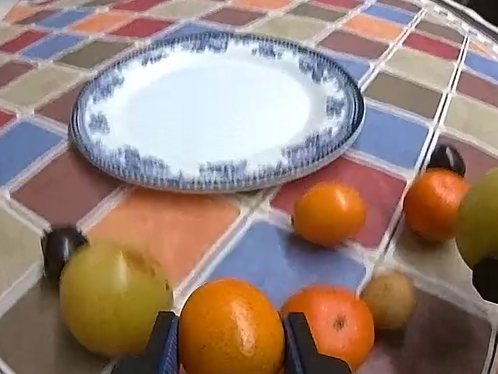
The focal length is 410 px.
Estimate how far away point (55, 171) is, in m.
0.260
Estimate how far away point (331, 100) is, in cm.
29.2
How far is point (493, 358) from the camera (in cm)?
16.1
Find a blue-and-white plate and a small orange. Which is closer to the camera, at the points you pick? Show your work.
Blue-and-white plate: at (200, 112), depth ≈ 29.5 cm
Small orange: at (233, 339), depth ≈ 10.2 cm
Compare the depths: 10.2 < 29.5
Closer to the camera: small orange
